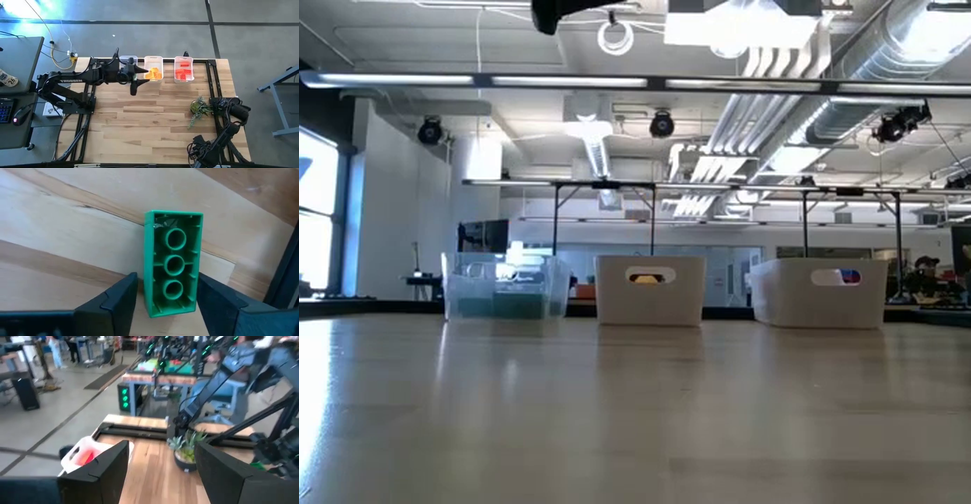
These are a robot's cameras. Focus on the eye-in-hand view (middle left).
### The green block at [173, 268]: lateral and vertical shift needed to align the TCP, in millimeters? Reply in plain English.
Translate 3 millimetres to the right and 12 millimetres up.

